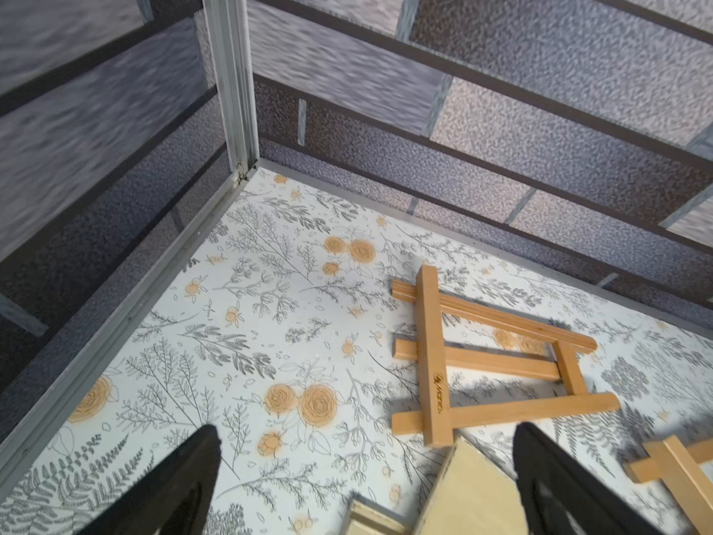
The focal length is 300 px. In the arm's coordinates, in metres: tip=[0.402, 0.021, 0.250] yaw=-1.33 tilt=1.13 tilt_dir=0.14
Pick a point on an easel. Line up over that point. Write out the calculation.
Easel: at (437, 418)
Spot straight below the gripper: (311, 483)
Gap right in the image ≈ 0.112 m
Gap up in the image ≈ 0.047 m
Image right, in the arm's axes = (cos(yaw), sin(yaw)) = (cos(-1.33), sin(-1.33)) = (0.238, -0.971)
Image up, in the arm's axes = (-sin(yaw), cos(yaw)) = (0.971, 0.238)
Move = gap right × image right + gap up × image up = 0.112 × (0.238, -0.971) + 0.047 × (0.971, 0.238) = (0.072, -0.098) m
New position = tip + move = (0.402, 0.021) + (0.072, -0.098) = (0.474, -0.077) m
Length of the move = √(0.072² + (-0.098)²) = 0.122 m
Lined up before the move (within 0.02 m)? 0.122 ≥ 0.02, so no
